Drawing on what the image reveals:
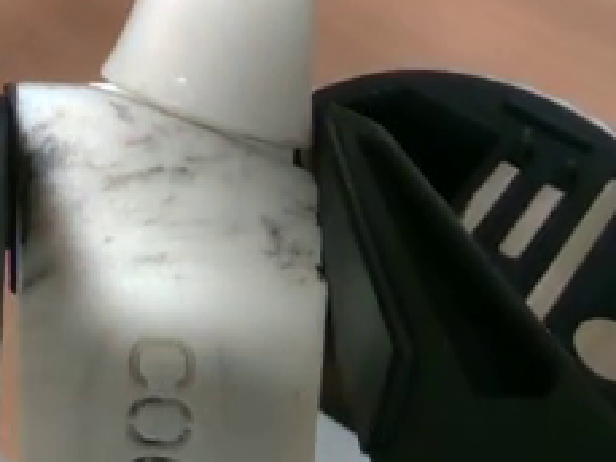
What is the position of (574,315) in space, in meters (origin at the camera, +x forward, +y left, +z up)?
(0.299, -0.078, -0.025)

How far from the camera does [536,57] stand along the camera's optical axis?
2.174 feet

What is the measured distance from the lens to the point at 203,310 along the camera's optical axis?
0.120 meters

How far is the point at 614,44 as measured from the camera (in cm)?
68.0

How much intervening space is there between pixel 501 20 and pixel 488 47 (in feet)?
0.082

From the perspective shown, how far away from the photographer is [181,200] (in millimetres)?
123

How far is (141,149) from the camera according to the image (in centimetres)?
12.4

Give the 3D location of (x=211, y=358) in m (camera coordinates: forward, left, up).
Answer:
(0.121, 0.013, -0.017)

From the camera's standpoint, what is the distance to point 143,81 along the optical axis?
0.409 ft

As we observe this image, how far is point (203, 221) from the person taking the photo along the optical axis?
0.123m

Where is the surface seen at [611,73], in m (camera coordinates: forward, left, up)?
(0.661, -0.201, 0.109)

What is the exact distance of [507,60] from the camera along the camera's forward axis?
653mm

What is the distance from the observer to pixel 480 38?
0.668 m
